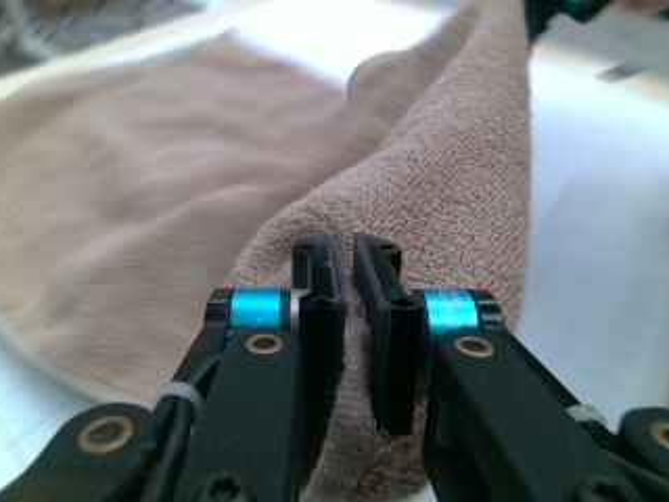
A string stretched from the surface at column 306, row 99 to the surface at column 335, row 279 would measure 361 mm.
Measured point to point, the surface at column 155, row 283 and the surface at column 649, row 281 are 304 mm apart.
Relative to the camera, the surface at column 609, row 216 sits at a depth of 347 mm.
